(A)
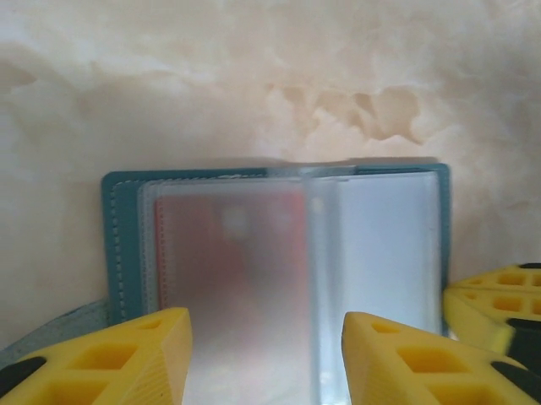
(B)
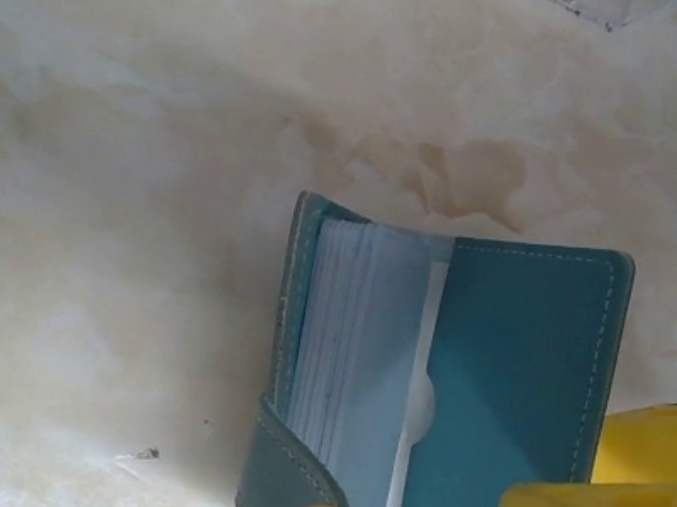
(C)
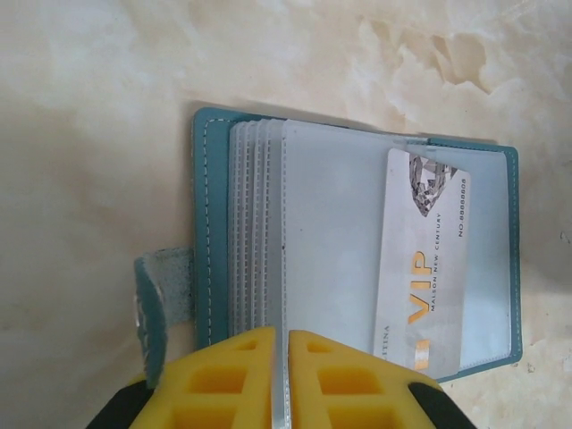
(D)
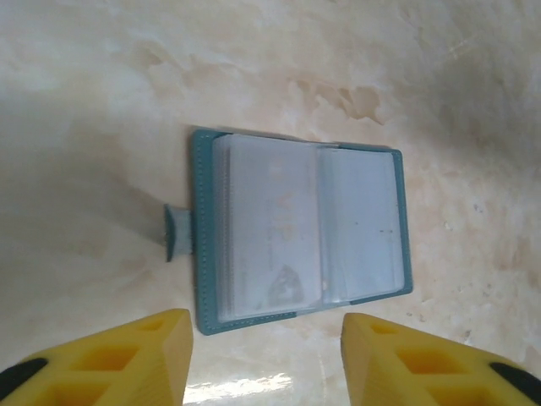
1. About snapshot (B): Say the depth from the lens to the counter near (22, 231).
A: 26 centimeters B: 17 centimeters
B
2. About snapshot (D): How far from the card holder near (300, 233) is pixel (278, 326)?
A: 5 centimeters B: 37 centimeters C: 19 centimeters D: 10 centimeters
A
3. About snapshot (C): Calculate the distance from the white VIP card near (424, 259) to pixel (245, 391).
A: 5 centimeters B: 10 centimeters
B
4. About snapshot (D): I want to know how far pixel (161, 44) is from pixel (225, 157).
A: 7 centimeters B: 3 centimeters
A
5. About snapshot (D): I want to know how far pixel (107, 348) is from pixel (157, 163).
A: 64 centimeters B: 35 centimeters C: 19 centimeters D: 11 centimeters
D
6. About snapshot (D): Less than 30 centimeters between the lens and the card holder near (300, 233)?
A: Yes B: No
A
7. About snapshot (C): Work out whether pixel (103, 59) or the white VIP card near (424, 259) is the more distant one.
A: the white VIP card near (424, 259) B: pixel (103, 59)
A
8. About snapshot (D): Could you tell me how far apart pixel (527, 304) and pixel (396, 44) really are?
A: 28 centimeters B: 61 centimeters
A
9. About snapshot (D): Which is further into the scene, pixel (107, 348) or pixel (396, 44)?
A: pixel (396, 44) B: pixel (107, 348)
A
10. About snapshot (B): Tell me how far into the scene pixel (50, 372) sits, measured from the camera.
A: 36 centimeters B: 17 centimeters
B
